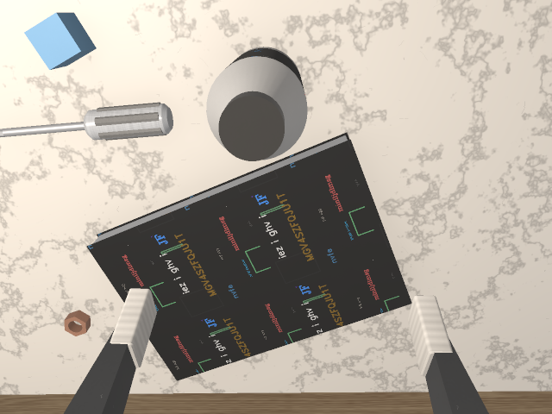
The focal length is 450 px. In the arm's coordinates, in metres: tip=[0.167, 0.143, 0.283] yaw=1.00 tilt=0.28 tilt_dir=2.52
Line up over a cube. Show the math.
Cube: at (60, 40)
Where the gripper would land: (283, 143)
Error right in the image ~ -0.145 m
Error up in the image ~ 0.074 m
Image right, in the arm's axes = (cos(yaw), sin(yaw)) = (cos(1.00), sin(1.00)) = (0.540, 0.841)
Image up, in the arm's axes = (-sin(yaw), cos(yaw)) = (-0.841, 0.540)
Move = error right * image right + error up * image up = -0.145 * (0.540, 0.841) + 0.074 * (-0.841, 0.540) = (-0.141, -0.082) m
Goal = tip + move = (0.167, 0.143) + (-0.141, -0.082) = (0.026, 0.061) m
Distance to move = sqrt((-0.141)**2 + (-0.082)**2) = 0.163 m
Lined up before the move (within 0.02 m)? 0.163 >= 0.02, so no
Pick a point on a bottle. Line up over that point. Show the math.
Bottle: at (257, 108)
Where the gripper would land: (283, 143)
Error right in the image ~ -0.012 m
Error up in the image ~ 0.052 m
Image right, in the arm's axes = (cos(yaw), sin(yaw)) = (cos(1.00), sin(1.00)) = (0.540, 0.841)
Image up, in the arm's axes = (-sin(yaw), cos(yaw)) = (-0.841, 0.540)
Move = error right * image right + error up * image up = -0.012 * (0.540, 0.841) + 0.052 * (-0.841, 0.540) = (-0.050, 0.018) m
Goal = tip + move = (0.167, 0.143) + (-0.050, 0.018) = (0.117, 0.161) m
Distance to move = sqrt((-0.050)**2 + 0.018**2) = 0.053 m
Lined up before the move (within 0.02 m)? 0.053 >= 0.02, so no
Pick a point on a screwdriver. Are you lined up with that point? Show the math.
Screwdriver: at (110, 123)
Where the gripper would land: (283, 143)
Error right in the image ~ -0.121 m
Error up in the image ~ 0.018 m
Image right, in the arm's axes = (cos(yaw), sin(yaw)) = (cos(1.00), sin(1.00)) = (0.540, 0.841)
Image up, in the arm's axes = (-sin(yaw), cos(yaw)) = (-0.841, 0.540)
Move = error right * image right + error up * image up = -0.121 * (0.540, 0.841) + 0.018 * (-0.841, 0.540) = (-0.080, -0.092) m
Goal = tip + move = (0.167, 0.143) + (-0.080, -0.092) = (0.087, 0.051) m
Distance to move = sqrt((-0.080)**2 + (-0.092)**2) = 0.122 m
Lined up (within 0.02 m)? 0.122 >= 0.02, so no
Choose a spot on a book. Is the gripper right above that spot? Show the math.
Book: at (259, 260)
Where the gripper would land: (283, 143)
Error right in the image ~ -0.017 m
Error up in the image ~ -0.090 m
Image right, in the arm's axes = (cos(yaw), sin(yaw)) = (cos(1.00), sin(1.00)) = (0.540, 0.841)
Image up, in the arm's axes = (-sin(yaw), cos(yaw)) = (-0.841, 0.540)
Move = error right * image right + error up * image up = -0.017 * (0.540, 0.841) + (-0.090) * (-0.841, 0.540) = (0.067, -0.063) m
Goal = tip + move = (0.167, 0.143) + (0.067, -0.063) = (0.234, 0.080) m
Distance to move = sqrt(0.067**2 + (-0.063)**2) = 0.092 m
Lined up (within 0.02 m)? 0.092 >= 0.02, so no
